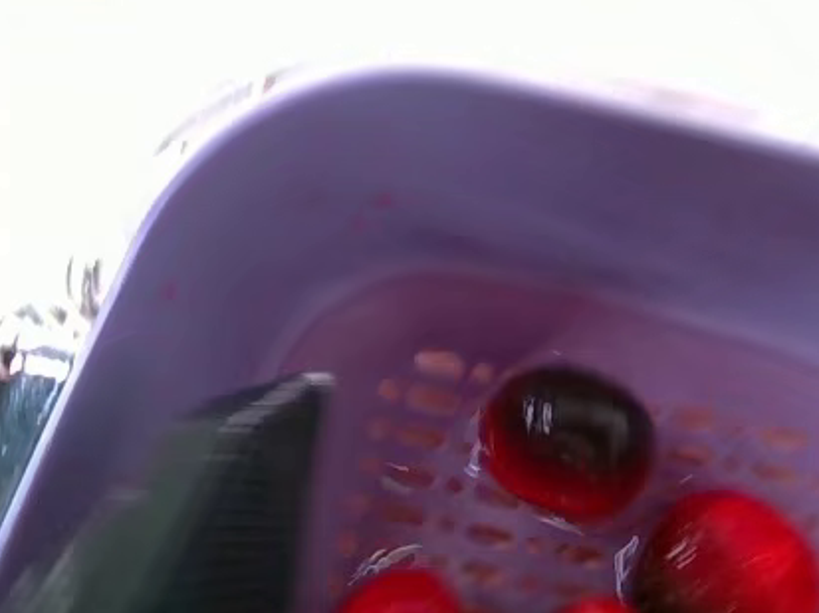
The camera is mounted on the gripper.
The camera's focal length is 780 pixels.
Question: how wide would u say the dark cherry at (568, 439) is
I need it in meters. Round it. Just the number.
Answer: 0.03

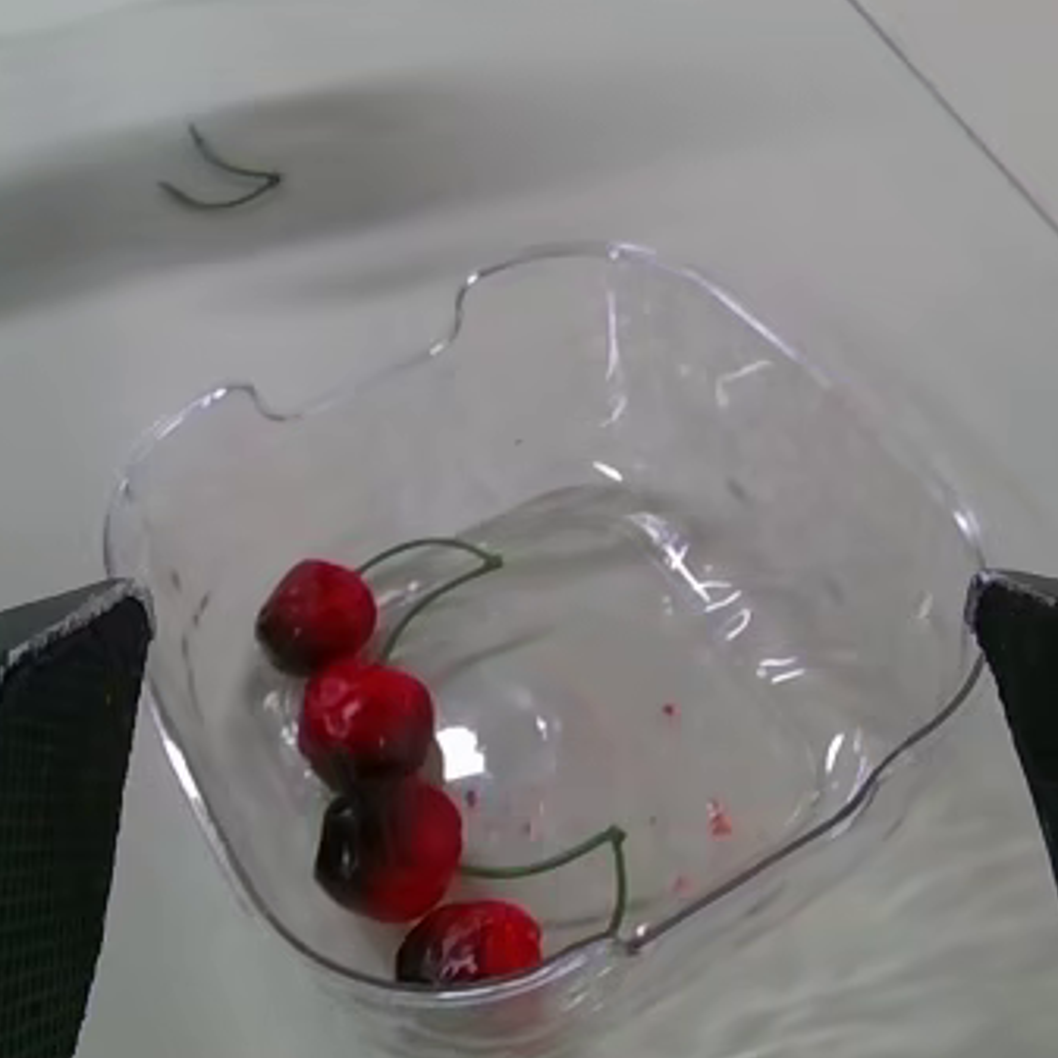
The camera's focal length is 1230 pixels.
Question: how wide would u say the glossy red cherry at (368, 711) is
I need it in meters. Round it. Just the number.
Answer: 0.03

